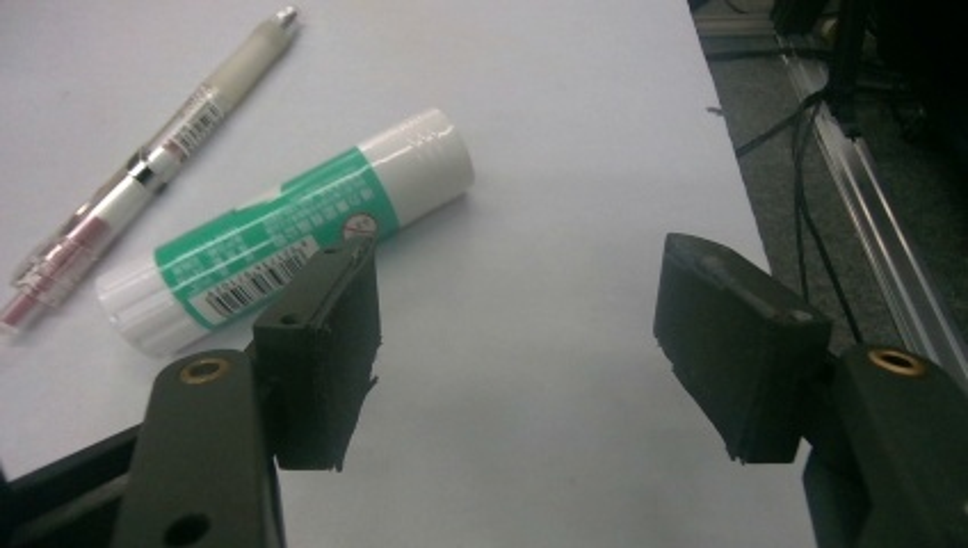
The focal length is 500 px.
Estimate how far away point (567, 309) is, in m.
0.138
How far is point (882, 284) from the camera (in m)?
0.938
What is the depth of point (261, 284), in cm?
12.8
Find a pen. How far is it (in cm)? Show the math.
Position in the image: (62, 259)
Endpoints: (133, 155), (164, 185)
Span in the image = √((164 − 133)² + (185 − 155)²) = 43 px
True span ≈ 1.3 cm
Distance = focal length × true span ÷ span in the image = 500 × 1.3 ÷ 43 = 15.1 cm
